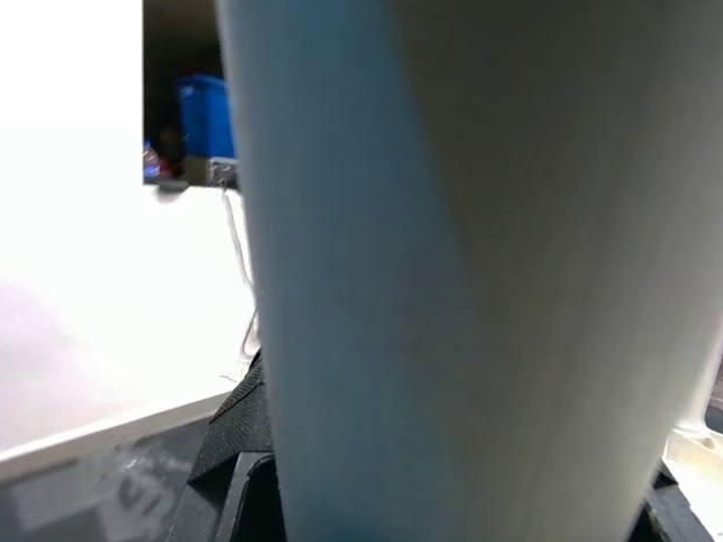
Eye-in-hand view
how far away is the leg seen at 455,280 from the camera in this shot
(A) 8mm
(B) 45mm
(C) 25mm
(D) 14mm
(B) 45mm
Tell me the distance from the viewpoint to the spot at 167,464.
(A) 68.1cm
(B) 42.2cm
(B) 42.2cm
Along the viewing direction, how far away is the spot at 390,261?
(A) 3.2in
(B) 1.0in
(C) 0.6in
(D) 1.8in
(D) 1.8in
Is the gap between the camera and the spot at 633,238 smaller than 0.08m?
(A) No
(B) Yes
(B) Yes
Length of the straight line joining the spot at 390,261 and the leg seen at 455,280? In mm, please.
7mm
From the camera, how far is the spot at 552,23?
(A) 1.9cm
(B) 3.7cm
(B) 3.7cm
